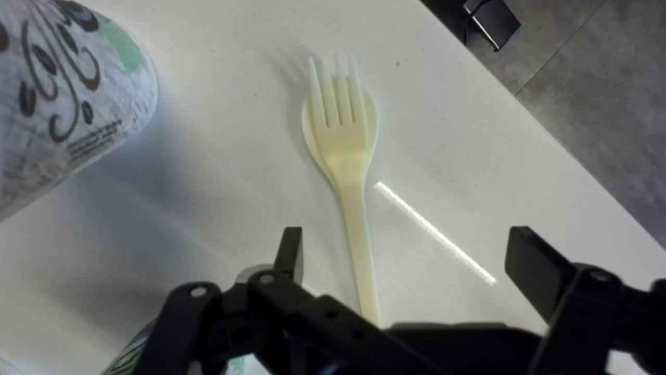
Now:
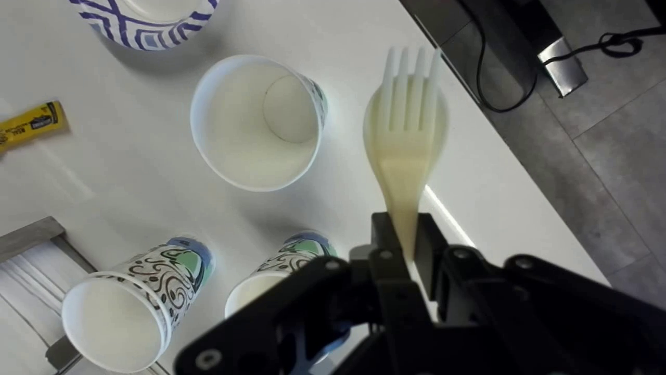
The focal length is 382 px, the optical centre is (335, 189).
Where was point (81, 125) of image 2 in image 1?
out of view
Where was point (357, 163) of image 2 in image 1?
[239, 160]
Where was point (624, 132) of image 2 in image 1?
[564, 78]
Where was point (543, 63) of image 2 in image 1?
[470, 15]
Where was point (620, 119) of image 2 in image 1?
[557, 65]
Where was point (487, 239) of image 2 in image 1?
[490, 245]
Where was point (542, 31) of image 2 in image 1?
out of view
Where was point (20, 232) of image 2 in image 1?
out of view
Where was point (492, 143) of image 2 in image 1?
[470, 75]
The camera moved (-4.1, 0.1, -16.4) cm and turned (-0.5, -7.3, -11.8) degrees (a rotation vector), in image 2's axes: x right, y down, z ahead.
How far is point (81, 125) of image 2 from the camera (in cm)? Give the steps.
Same point in image 1: out of view, so can't triangulate
Depth ≈ 38.9 cm
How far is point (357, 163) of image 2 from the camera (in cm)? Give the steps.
Same point in image 1: (239, 160)
Lens distortion: small
Without the rotation = (239, 160) rotated by (0.5, 7.3, 11.8) degrees = (297, 144)
Parallax in x = 297 - 357 = -60 px
Pixels from centre = 297 - 335 = -38 px
Depth = (focal length · move right - pixels from centre · move ahead) / parallax = (382 · (-4.1) - (-38) · (-16.4)) / (-60) = (-1566.2 - 623.2) / (-60) = -2189.4 / (-60) = 36.5 cm
